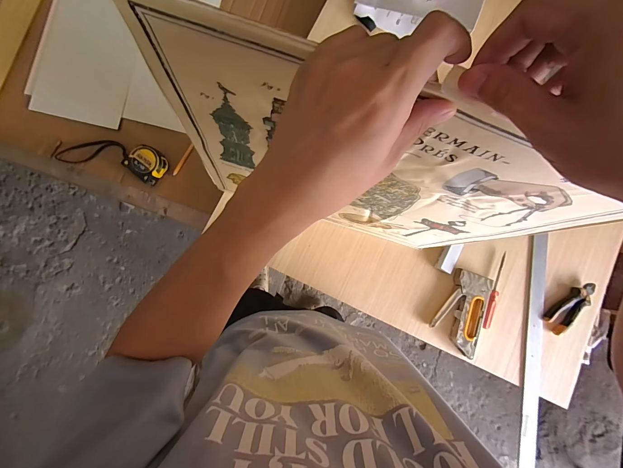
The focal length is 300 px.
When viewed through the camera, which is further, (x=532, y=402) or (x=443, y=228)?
(x=532, y=402)

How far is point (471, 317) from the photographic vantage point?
646 millimetres

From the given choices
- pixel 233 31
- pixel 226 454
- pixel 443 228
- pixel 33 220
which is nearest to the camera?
pixel 233 31

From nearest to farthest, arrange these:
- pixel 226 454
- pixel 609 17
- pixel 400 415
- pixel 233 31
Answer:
pixel 609 17, pixel 233 31, pixel 226 454, pixel 400 415

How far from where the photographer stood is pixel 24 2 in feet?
1.883

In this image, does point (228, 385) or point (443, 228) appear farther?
point (443, 228)

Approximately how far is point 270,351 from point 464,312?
451mm

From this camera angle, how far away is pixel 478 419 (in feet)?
4.886

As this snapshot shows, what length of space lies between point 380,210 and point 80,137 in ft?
2.062

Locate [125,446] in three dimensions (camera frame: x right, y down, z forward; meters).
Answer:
(-0.124, 0.141, 0.198)

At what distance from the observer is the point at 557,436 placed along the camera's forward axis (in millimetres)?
1531

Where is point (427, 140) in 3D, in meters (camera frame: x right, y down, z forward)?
(0.094, -0.076, 0.241)

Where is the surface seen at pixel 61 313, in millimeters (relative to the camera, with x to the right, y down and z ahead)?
(-1076, 342, 1284)

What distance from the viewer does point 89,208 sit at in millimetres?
1317

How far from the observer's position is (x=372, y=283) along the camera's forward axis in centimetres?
63.6

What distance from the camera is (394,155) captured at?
192 millimetres

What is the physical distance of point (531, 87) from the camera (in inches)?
6.21

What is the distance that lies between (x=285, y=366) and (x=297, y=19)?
0.739 m

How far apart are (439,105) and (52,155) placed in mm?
736

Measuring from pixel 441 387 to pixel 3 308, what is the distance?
198.2 cm

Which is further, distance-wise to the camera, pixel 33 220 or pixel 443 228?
pixel 33 220

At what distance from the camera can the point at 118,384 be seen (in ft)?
0.783

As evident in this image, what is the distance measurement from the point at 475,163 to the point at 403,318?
0.453 m
